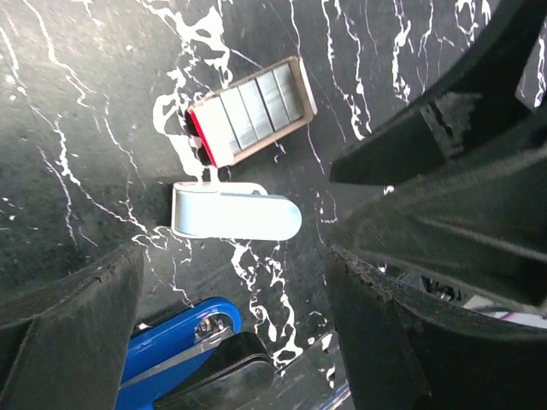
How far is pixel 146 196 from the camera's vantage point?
0.652 ft

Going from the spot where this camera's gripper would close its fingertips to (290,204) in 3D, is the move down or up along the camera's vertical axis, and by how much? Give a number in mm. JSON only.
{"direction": "up", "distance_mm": 19}

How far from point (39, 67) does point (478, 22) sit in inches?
14.02

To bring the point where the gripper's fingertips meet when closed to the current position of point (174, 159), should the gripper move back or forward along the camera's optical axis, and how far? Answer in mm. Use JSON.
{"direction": "forward", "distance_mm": 56}

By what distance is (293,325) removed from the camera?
28.4cm

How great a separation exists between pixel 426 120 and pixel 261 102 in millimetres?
92

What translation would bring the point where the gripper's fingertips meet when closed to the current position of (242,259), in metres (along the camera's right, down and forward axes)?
(-0.004, 0.017, 0.096)

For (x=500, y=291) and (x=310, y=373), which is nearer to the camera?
(x=500, y=291)

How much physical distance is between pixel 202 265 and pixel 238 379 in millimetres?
72

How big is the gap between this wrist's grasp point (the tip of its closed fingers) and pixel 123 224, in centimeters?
8.0

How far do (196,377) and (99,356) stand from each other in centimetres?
9.2

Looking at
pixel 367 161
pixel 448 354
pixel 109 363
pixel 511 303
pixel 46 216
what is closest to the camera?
pixel 448 354

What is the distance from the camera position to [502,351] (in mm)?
53

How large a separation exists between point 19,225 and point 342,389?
0.29 metres

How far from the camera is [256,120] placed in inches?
8.79

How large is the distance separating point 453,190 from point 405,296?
58mm

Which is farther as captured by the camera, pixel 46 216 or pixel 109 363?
pixel 46 216

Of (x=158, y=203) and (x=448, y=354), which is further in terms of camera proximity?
(x=158, y=203)

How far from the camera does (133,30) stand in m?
0.18

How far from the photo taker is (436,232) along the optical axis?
147mm

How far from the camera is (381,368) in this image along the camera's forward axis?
0.308 ft

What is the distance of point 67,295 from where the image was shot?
0.282 feet

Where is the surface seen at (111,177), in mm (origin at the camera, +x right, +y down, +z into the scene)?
(-85, -15, 186)

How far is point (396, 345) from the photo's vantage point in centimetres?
8.6

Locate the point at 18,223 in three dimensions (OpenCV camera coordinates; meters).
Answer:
(-0.122, 0.009, 0.164)

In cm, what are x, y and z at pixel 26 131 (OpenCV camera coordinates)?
(-11.4, -3.4, 16.0)

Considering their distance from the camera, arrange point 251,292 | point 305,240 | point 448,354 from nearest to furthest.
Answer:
point 448,354, point 251,292, point 305,240
